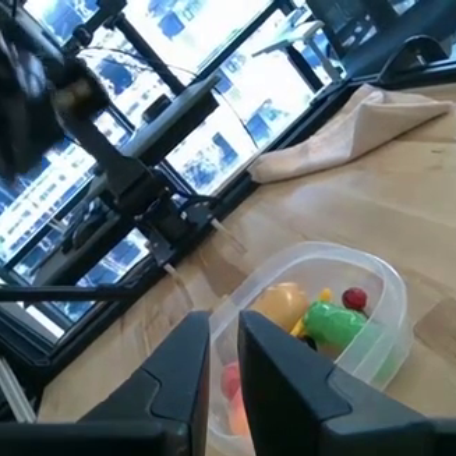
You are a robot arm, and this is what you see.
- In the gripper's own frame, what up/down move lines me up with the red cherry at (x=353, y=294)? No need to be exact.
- Move 4 inches down.
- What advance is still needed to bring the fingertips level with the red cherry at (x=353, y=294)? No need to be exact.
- Still 9 inches.
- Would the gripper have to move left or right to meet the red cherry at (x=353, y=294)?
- Right, as far as I can tell.
